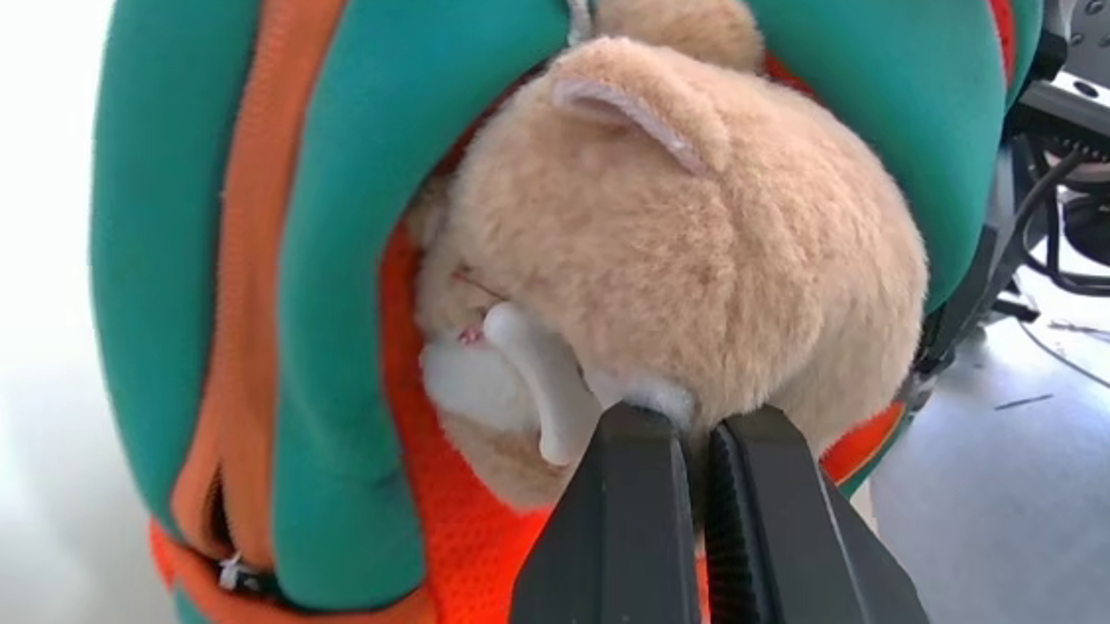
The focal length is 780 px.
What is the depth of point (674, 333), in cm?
8.3
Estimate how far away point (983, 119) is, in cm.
12.0
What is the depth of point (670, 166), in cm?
8.5
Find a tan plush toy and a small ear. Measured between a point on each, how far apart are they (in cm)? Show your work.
Tan plush toy: at (662, 233), depth ≈ 8.4 cm
Small ear: at (618, 83), depth ≈ 8.4 cm
Offset in the image plane ≈ 1.7 cm
Depth offset = 8.4 - 8.4 = 0.0 cm
Straight-line distance = √(offset in the image plane² + depth offset²) = √(1.7² + 0.0²) = 1.7 cm
